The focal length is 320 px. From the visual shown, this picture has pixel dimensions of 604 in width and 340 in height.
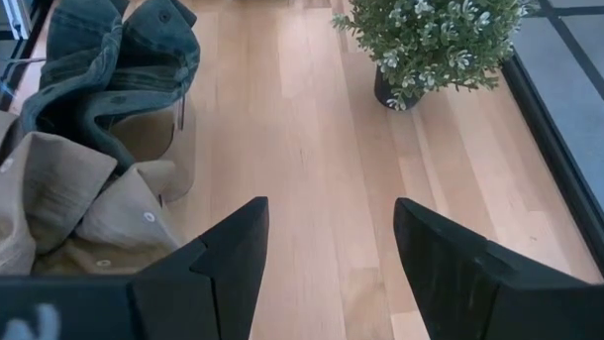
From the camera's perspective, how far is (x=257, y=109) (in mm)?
447

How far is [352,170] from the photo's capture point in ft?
1.34

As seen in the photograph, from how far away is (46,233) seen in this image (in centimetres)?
23.0

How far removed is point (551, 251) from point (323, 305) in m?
0.27

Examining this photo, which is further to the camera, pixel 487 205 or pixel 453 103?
pixel 453 103

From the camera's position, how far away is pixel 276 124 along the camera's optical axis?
43.6cm

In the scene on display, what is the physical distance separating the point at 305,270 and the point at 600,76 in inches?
82.03

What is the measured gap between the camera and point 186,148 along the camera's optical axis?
415 mm

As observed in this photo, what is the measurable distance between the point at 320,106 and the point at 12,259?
36.3cm

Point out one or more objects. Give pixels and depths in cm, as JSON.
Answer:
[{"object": "plant", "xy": [434, 34], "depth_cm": 30.2}]

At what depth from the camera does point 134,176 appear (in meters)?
0.22

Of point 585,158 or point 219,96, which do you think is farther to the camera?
point 585,158

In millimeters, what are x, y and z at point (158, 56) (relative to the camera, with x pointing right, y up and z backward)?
(-136, 108, -303)

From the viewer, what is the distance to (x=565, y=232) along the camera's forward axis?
37.9 cm

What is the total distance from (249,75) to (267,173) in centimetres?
16.5

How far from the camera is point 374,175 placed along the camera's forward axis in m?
0.41

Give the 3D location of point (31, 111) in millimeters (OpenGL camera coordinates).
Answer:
(-184, 40, -214)

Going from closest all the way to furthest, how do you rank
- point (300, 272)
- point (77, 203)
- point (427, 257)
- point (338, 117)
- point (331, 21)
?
point (427, 257)
point (77, 203)
point (300, 272)
point (338, 117)
point (331, 21)
